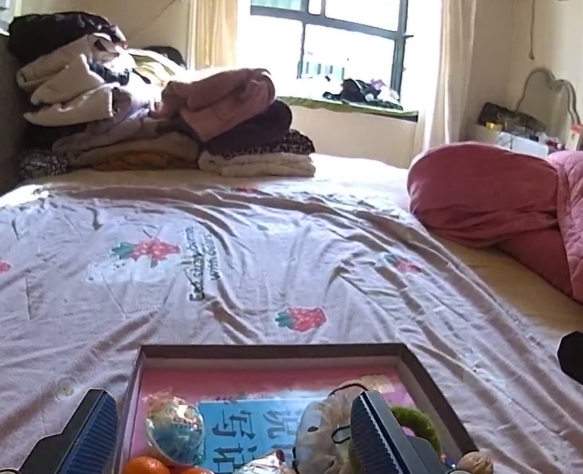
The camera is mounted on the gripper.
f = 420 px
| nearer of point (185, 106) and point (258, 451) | point (258, 451) |
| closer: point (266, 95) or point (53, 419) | point (53, 419) |
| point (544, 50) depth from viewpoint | 2.67 m |
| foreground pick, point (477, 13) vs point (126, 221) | point (126, 221) |
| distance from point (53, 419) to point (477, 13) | 3.65 m |
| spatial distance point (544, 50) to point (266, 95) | 2.77 m |
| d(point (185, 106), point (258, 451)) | 1.17 m |
